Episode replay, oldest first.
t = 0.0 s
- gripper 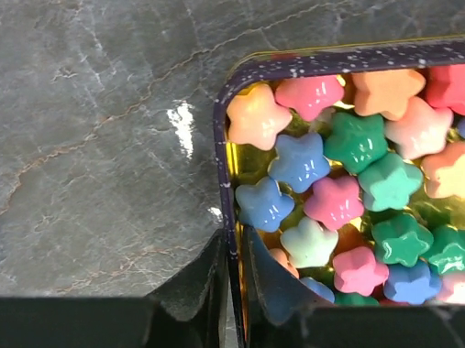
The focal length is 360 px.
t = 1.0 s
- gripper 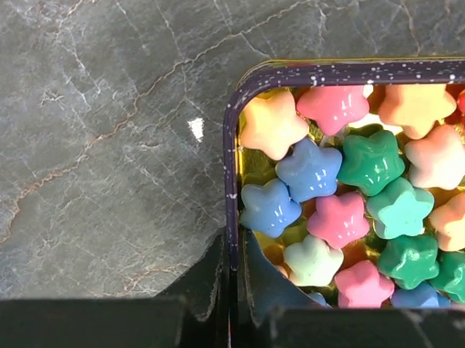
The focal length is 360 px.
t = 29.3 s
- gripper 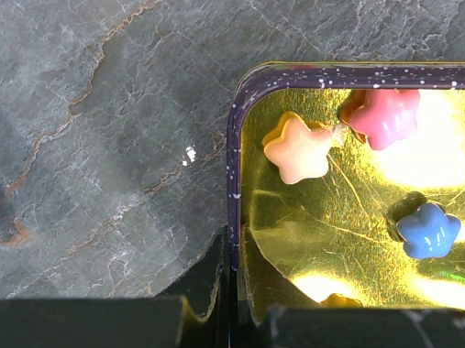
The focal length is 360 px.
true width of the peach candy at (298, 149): 0.9 in
